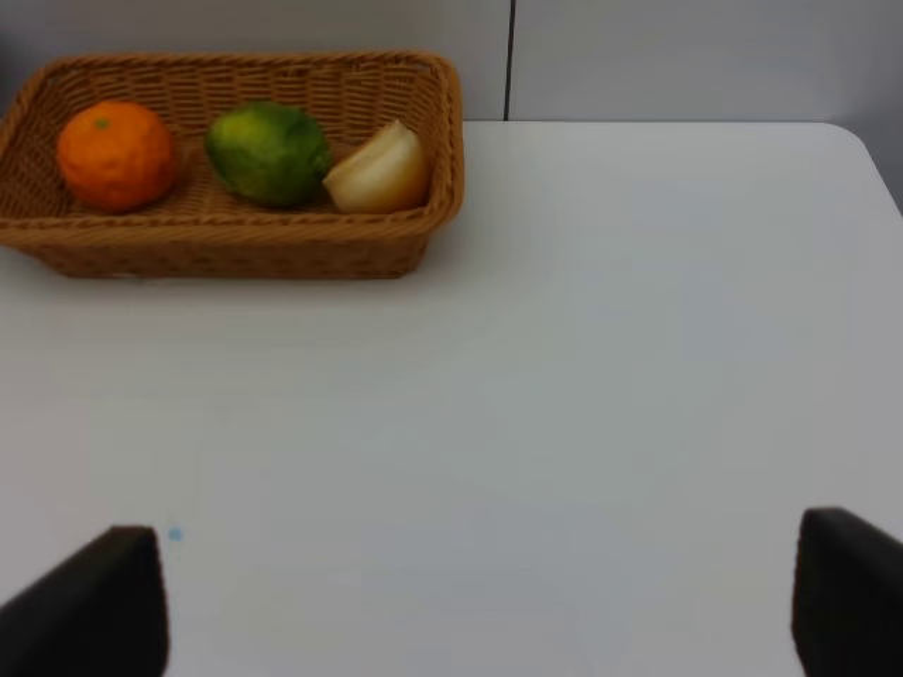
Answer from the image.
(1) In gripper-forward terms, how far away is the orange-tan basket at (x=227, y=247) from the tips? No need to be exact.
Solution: The orange-tan basket at (x=227, y=247) lies ahead of the gripper tips, along the gripper axis, by 39 cm.
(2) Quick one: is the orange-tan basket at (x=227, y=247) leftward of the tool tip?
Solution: Yes
